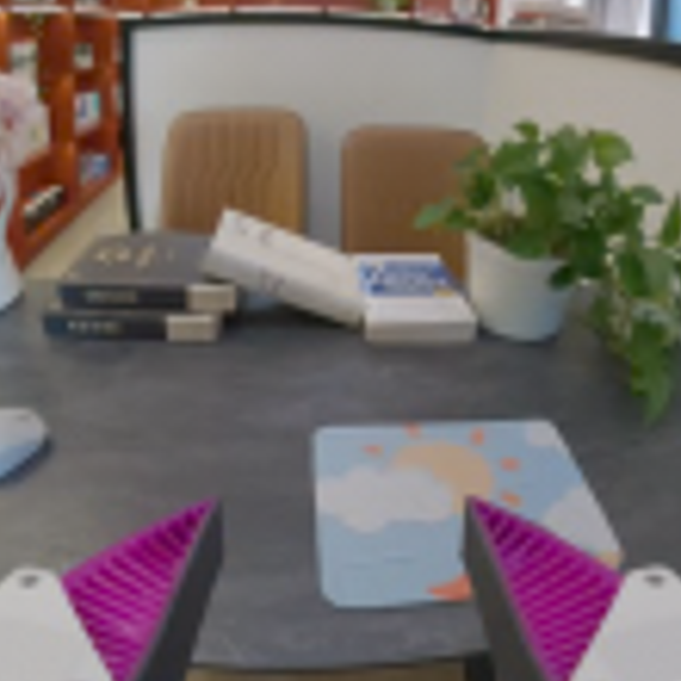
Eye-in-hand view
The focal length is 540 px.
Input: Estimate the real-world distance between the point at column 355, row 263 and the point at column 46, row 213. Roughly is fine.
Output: 2755 mm
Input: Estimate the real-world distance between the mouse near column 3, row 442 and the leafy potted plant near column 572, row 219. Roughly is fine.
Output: 603 mm
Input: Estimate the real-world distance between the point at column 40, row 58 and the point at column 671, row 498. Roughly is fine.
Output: 3549 mm
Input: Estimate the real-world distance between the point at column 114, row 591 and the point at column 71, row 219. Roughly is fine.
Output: 3476 mm
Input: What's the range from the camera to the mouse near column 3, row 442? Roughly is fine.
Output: 426 mm
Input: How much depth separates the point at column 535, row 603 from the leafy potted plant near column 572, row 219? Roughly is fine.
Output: 418 mm
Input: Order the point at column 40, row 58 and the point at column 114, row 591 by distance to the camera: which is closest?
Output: The point at column 114, row 591
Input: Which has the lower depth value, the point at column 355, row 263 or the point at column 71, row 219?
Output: The point at column 355, row 263
